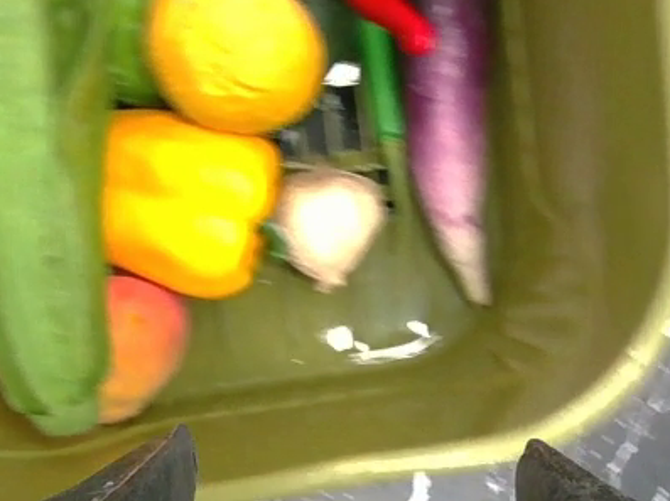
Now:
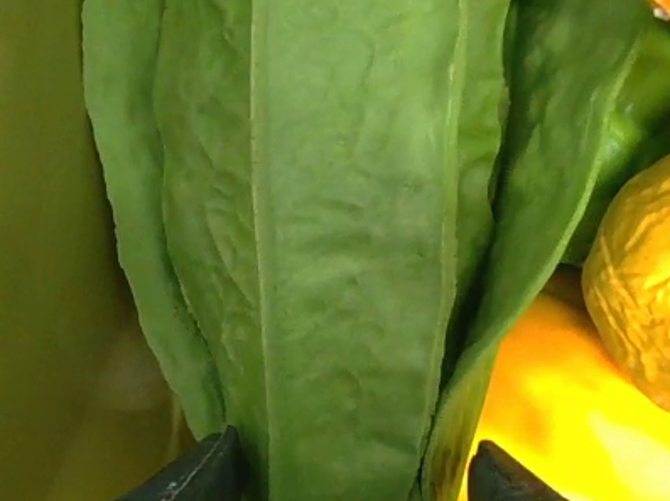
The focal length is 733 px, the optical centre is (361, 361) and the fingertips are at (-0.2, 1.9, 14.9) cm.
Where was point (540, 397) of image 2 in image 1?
[138, 151]
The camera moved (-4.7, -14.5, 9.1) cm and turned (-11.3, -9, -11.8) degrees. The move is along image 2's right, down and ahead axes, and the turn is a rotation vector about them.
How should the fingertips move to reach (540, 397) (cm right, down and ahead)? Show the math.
Same point in image 1: (138, 151)
Lens distortion: small
Without the rotation = (138, 151) rotated by (11.3, 9, 11.8) degrees = (310, -40)
Parallax in y = -40 - 397 = -437 px
Pixels from centre = -40 - 361 = -401 px
Depth = (focal length * move down - pixels from centre * move ahead) / parallax = (733 * (-14.5) - (-401) * 9.1) / (-437) = (-10628.5 - (-3649.1)) / (-437) = -6979.4 / (-437) = 16.0 cm
Right of the camera = (x - centre x) * depth / focal length = (540 - 361) * 16.0 / 733 = 3.9 cm
Down from the camera = (y - centre y) * depth / focal length = (397 - 361) * 16.0 / 733 = 0.8 cm
From the fingertips = (right, down, depth) - fingertips = (3.9, 0.8, 16.0) - (-0.2, 1.9, 14.9) = (4.1, -1.1, 1.1) cm
Between the fingers? maybe
